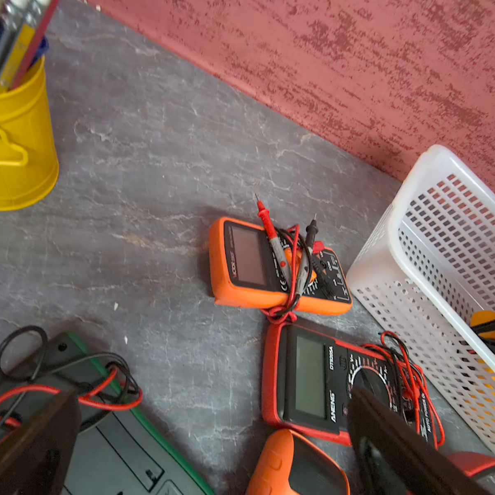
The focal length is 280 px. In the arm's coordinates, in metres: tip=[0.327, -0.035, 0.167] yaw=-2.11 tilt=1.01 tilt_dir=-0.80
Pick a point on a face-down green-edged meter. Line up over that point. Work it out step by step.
Face-down green-edged meter: pixel (117, 453)
Going straight down, the gripper lands at: (137, 403)
Error right in the picture: about -0.015 m
Error up in the picture: about -0.028 m
Picture right, in the arm's axes = (cos(yaw), sin(yaw)) = (cos(-2.11), sin(-2.11)) = (-0.513, -0.858)
Picture up, in the arm's axes = (-sin(yaw), cos(yaw)) = (0.858, -0.513)
Move = error right * picture right + error up * picture up = -0.015 * (-0.513, -0.858) + (-0.028) * (0.858, -0.513) = (-0.016, 0.027) m
New position = tip + move = (0.327, -0.035) + (-0.016, 0.027) = (0.311, -0.008) m
Distance to move = sqrt((-0.016)^2 + 0.027^2) = 0.031 m
Lined up to begin with (within 0.02 m)? 0.031 >= 0.02, so no
